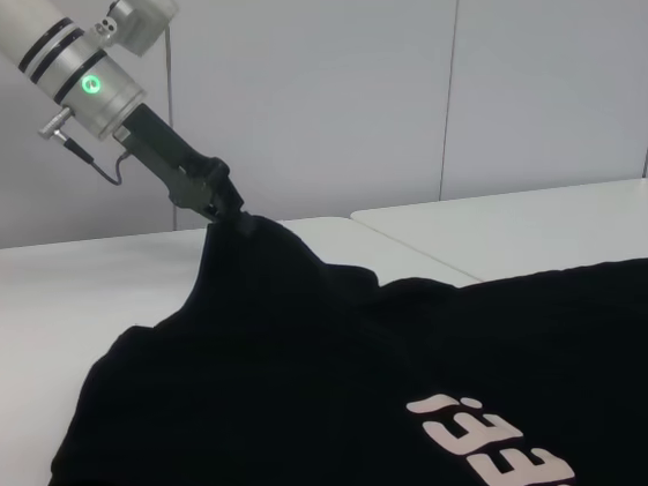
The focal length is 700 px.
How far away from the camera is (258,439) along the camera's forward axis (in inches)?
15.69

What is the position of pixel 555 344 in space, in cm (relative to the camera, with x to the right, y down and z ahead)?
(17.8, 7.8, 54.2)

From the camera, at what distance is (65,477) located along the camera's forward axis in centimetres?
35.6

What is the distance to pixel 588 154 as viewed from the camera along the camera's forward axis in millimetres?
1147

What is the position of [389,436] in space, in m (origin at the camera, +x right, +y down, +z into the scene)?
(0.038, 0.112, 0.406)

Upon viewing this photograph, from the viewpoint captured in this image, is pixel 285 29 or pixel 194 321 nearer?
pixel 194 321

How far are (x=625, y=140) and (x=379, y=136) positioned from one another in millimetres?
473

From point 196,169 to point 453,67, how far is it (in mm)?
506

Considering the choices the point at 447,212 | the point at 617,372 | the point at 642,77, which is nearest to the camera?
the point at 617,372

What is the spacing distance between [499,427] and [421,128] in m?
0.635

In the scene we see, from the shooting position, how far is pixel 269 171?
0.910 m

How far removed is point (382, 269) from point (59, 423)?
0.368 m

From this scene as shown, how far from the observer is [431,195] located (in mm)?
1039

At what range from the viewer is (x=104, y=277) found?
659 millimetres

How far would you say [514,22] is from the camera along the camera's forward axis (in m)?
1.005

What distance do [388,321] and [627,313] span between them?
216 millimetres

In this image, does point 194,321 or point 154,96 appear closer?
point 194,321

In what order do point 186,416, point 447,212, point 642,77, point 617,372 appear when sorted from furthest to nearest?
point 642,77 > point 447,212 > point 617,372 > point 186,416

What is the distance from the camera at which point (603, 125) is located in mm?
1141

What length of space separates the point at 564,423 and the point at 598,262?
14.36 inches

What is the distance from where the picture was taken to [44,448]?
39.5cm

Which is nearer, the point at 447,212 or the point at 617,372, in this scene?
the point at 617,372

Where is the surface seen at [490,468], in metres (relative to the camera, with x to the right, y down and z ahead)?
(0.089, 0.121, 0.380)
